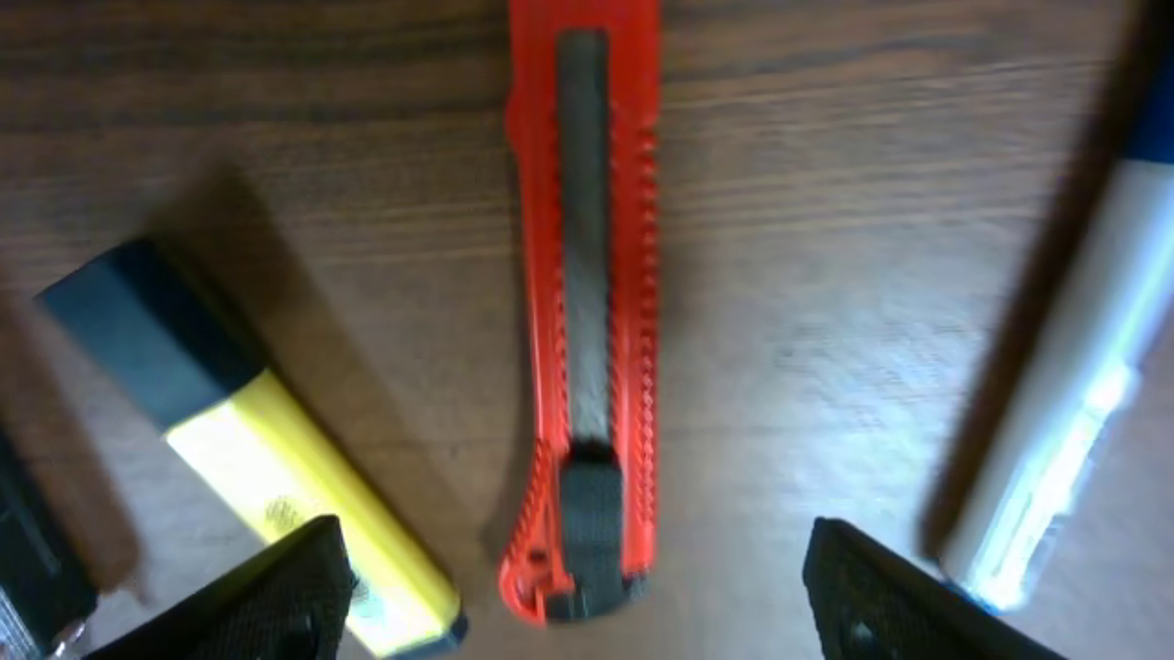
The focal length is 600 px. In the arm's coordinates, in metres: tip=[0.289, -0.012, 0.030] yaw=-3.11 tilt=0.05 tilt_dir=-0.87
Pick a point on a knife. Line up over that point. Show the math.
Knife: pixel (584, 312)
Where the gripper would land: (587, 437)
Error right in the image ≈ -0.001 m
Error up in the image ≈ 0.027 m
Image right, in the arm's axes = (cos(yaw), sin(yaw)) = (cos(-3.11), sin(-3.11)) = (-1.000, -0.032)
Image up, in the arm's axes = (-sin(yaw), cos(yaw)) = (0.032, -1.000)
Move = error right · image right + error up · image up = -0.001 · (-1.000, -0.032) + 0.027 · (0.032, -1.000) = (0.002, -0.027) m
Goal = tip + move = (0.289, -0.012) + (0.002, -0.027) = (0.291, -0.039) m
Length of the move = √(0.002² + (-0.027)²) = 0.027 m
Lined up to begin with (within 0.02 m)? 0.027 ≥ 0.02, so no
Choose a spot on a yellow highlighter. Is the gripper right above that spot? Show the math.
Yellow highlighter: pixel (277, 466)
Where the gripper would land: (587, 437)
Error right in the image ≈ -0.064 m
Error up in the image ≈ -0.006 m
Image right, in the arm's axes = (cos(yaw), sin(yaw)) = (cos(-3.11), sin(-3.11)) = (-1.000, -0.032)
Image up, in the arm's axes = (-sin(yaw), cos(yaw)) = (0.032, -1.000)
Move = error right · image right + error up · image up = -0.064 · (-1.000, -0.032) + (-0.006) · (0.032, -1.000) = (0.064, 0.008) m
Goal = tip + move = (0.289, -0.012) + (0.064, 0.008) = (0.353, -0.004) m
Length of the move = √(0.064² + 0.008²) = 0.064 m
Lined up (within 0.02 m)? 0.064 ≥ 0.02, so no
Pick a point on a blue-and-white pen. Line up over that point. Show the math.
Blue-and-white pen: pixel (1064, 404)
Where the gripper would land: (587, 437)
Error right in the image ≈ 0.091 m
Error up in the image ≈ 0.012 m
Image right, in the arm's axes = (cos(yaw), sin(yaw)) = (cos(-3.11), sin(-3.11)) = (-1.000, -0.032)
Image up, in the arm's axes = (-sin(yaw), cos(yaw)) = (0.032, -1.000)
Move = error right · image right + error up · image up = 0.091 · (-1.000, -0.032) + 0.012 · (0.032, -1.000) = (-0.091, -0.015) m
Goal = tip + move = (0.289, -0.012) + (-0.091, -0.015) = (0.198, -0.027) m
Length of the move = √((-0.091)² + (-0.015)²) = 0.092 m
Lined up to begin with (within 0.02 m)? 0.092 ≥ 0.02, so no
